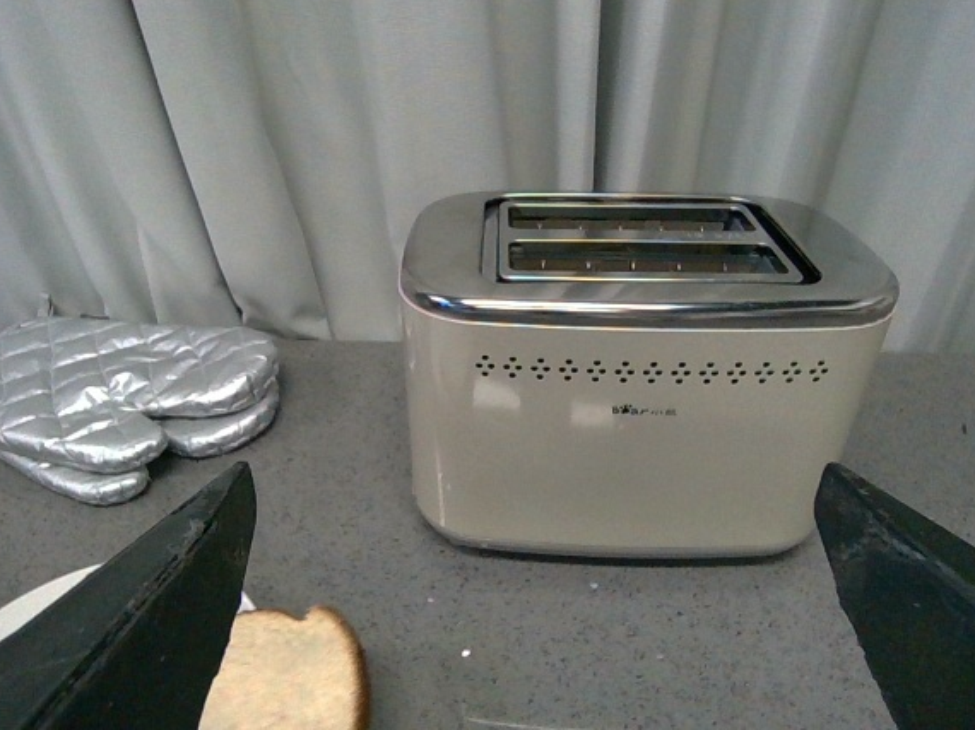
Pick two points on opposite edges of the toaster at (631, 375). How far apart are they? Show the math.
Actual size ~ 23.0 cm
Edge pixels: (406, 372), (866, 379)
Size in the image = sqrt((866 - 406)**2 + (379 - 372)**2) = 460 px
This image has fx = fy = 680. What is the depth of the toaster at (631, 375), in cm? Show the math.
Depth = focal length * actual size / size in the image = 680 * 23.0 / 460 = 34.0 cm
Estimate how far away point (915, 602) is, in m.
0.08
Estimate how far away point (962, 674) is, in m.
0.07
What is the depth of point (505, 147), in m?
0.54
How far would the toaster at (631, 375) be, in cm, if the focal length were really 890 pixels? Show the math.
Depth = focal length * actual size / size in the image = 890 * 23.0 / 460 = 44.5 cm
